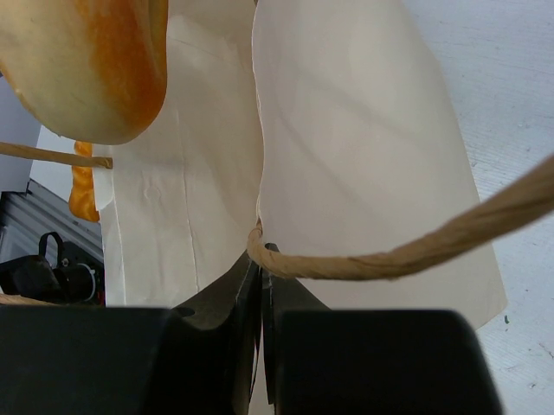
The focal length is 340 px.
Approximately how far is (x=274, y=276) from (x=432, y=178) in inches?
11.98

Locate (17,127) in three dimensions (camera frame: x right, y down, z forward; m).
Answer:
(-0.540, -0.178, 0.698)

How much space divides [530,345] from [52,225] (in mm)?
783

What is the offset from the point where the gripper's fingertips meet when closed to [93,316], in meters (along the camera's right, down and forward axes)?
(-0.012, -0.006, -0.116)

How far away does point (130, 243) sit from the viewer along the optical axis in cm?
33.7

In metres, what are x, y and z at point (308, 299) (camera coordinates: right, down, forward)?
(0.008, 0.022, 0.086)

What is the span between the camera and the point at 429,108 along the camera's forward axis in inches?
14.08

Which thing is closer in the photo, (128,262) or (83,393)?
(83,393)

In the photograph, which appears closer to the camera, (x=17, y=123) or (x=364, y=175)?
(x=364, y=175)

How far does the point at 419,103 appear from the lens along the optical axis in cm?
36.0

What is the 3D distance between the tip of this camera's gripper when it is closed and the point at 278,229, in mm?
213

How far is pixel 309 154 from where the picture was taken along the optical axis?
37.3 cm

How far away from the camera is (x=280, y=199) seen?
0.36m

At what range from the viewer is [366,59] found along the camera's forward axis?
37.2cm

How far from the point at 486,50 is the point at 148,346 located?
16.51 inches

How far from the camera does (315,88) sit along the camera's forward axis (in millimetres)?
373

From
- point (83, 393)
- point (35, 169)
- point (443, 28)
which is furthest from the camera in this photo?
point (35, 169)

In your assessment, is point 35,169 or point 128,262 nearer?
point 128,262

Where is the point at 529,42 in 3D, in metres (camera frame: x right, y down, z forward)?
(0.243, -0.164, 0.323)

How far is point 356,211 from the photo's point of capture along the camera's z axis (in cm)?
37.2

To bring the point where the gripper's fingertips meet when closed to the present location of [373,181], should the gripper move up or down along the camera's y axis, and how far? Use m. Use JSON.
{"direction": "up", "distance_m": 0.050}

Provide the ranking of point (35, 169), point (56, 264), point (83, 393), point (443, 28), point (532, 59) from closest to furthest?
point (83, 393), point (532, 59), point (443, 28), point (56, 264), point (35, 169)

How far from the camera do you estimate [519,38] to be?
0.33 meters

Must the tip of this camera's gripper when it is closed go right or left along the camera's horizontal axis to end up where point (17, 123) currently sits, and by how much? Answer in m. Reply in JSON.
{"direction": "left", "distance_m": 0.532}

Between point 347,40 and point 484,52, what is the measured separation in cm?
13.9

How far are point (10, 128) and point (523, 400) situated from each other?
0.94 m
